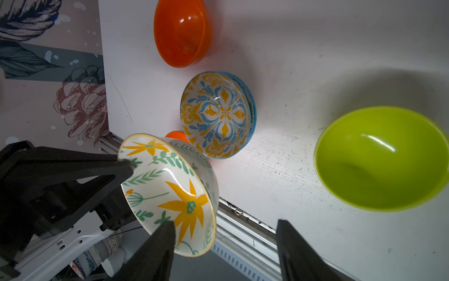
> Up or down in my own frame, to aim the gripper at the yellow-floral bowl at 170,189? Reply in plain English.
To aim directly at the yellow-floral bowl at 170,189, the end effector must shift, in its own frame, down.
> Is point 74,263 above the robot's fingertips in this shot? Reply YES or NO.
NO.
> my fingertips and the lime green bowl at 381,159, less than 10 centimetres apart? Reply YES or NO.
NO
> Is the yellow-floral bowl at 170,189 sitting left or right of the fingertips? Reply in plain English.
The yellow-floral bowl at 170,189 is positioned to the gripper's left.
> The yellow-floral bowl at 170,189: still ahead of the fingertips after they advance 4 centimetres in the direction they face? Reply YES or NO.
YES
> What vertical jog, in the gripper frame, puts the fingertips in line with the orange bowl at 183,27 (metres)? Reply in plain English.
The up/down move of the end effector in its own frame that lines it up with the orange bowl at 183,27 is 0.13 metres up.
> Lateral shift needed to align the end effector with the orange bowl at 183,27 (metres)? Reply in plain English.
The side offset from the fingertips to the orange bowl at 183,27 works out to 0.08 metres to the left.
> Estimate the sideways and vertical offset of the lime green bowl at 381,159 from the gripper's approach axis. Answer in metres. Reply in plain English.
The sideways and vertical offset from the gripper's axis to the lime green bowl at 381,159 is 0.20 metres to the right and 0.02 metres down.
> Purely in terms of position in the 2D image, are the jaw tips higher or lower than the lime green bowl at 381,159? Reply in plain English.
The jaw tips are lower in the 2D image.
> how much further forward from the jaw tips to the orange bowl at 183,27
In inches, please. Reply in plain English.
The remaining forward travel before the fingers are even with the orange bowl at 183,27 is 11 inches.
